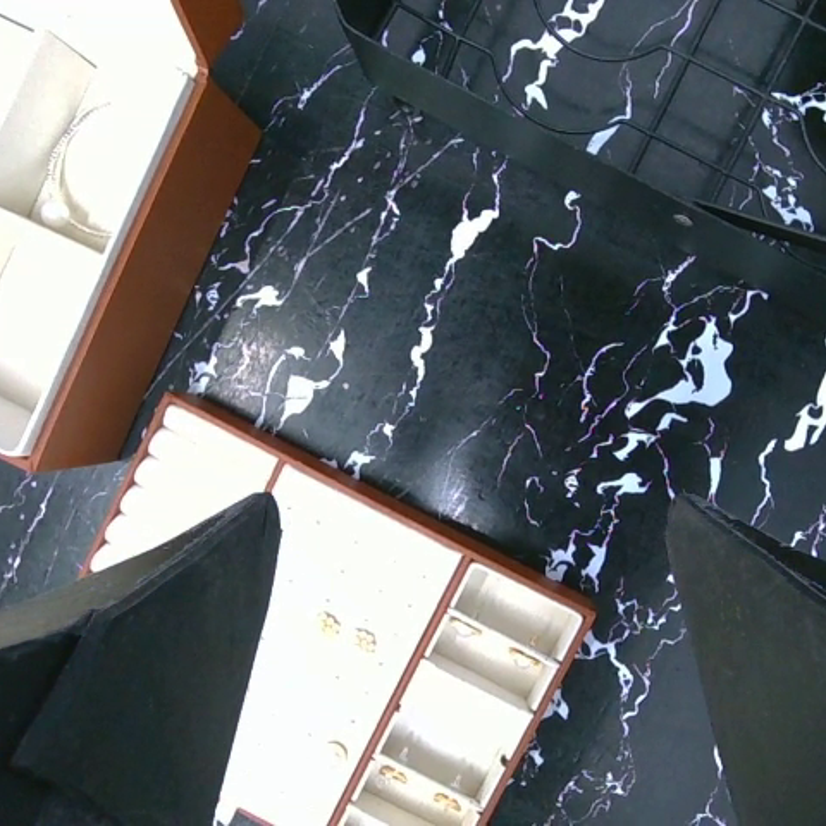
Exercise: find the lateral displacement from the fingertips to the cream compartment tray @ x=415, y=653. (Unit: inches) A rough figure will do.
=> Left 1 inch
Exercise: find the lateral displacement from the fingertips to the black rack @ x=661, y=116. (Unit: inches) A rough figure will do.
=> Right 3 inches
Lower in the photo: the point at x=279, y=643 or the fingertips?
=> The point at x=279, y=643
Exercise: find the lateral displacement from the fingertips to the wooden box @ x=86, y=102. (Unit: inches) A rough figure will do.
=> Left 7 inches
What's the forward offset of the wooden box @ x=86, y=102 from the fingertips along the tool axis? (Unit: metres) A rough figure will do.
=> 0.24 metres
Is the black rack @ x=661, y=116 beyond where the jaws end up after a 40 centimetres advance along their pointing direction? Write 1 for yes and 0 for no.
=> 0
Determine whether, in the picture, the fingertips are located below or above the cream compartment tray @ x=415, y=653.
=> Above
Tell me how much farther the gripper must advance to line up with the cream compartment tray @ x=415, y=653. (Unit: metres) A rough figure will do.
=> 0.03 metres
